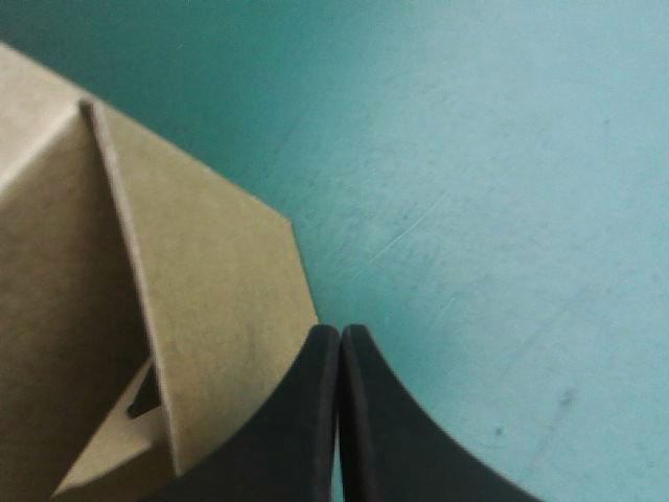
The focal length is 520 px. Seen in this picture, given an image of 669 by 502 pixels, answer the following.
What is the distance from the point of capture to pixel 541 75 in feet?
0.913

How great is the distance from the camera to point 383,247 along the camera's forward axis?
0.895ft

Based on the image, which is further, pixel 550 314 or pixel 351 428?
pixel 550 314

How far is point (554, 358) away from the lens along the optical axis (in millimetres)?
260

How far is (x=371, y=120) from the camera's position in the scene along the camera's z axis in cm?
28.2

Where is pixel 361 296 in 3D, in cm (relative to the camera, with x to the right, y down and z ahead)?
(1.5, 3.7, 27.1)

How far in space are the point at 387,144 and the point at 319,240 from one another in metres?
0.063

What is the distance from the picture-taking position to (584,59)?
0.277m

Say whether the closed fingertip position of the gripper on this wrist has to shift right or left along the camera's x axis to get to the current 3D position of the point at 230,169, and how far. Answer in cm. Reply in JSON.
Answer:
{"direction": "left", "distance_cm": 5.8}

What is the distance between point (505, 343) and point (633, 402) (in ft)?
0.216

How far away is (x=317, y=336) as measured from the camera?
0.110m

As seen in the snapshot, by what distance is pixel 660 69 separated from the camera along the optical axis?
27.3 cm

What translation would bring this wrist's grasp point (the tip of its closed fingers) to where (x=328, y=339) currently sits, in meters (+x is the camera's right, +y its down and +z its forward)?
(-0.002, -0.008, -0.014)

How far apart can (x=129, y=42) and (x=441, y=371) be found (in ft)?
0.824

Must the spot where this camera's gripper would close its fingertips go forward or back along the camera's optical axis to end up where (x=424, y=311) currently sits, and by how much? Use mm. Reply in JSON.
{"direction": "forward", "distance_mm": 145}

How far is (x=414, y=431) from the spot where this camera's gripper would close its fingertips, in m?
0.047

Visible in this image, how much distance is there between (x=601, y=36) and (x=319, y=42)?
15.1 centimetres

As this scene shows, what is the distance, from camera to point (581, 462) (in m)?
0.253

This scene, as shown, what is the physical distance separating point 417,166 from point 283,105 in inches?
3.21

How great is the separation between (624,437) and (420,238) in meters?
0.137

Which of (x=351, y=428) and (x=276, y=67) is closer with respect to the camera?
(x=351, y=428)

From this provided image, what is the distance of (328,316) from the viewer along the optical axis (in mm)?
271

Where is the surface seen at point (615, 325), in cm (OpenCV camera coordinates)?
(14.0, 4.9, 26.0)

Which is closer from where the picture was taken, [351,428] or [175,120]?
[351,428]

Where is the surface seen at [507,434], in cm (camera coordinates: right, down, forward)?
(8.6, 10.3, 25.7)
